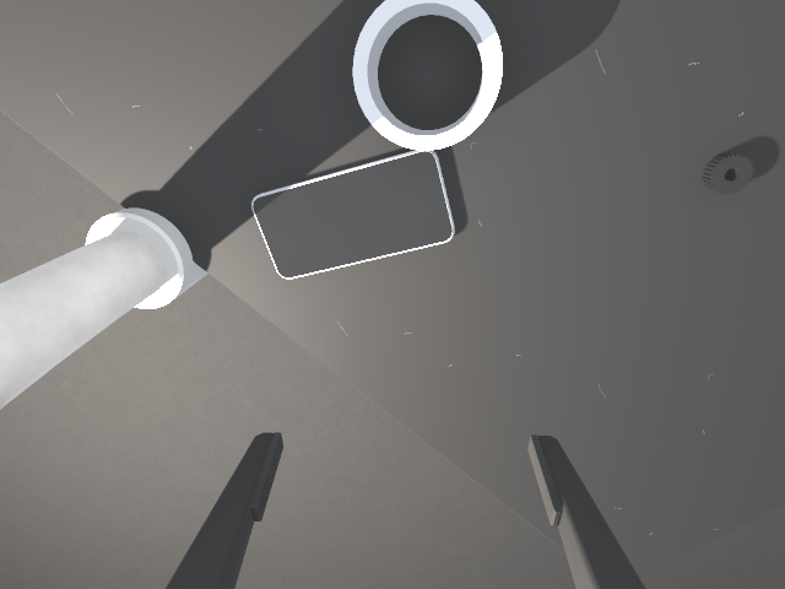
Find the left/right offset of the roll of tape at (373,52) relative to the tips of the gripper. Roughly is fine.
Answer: left by 2 cm
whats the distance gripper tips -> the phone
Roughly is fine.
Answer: 30 cm
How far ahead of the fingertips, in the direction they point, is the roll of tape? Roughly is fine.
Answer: 28 cm
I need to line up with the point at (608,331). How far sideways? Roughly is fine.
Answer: right by 18 cm
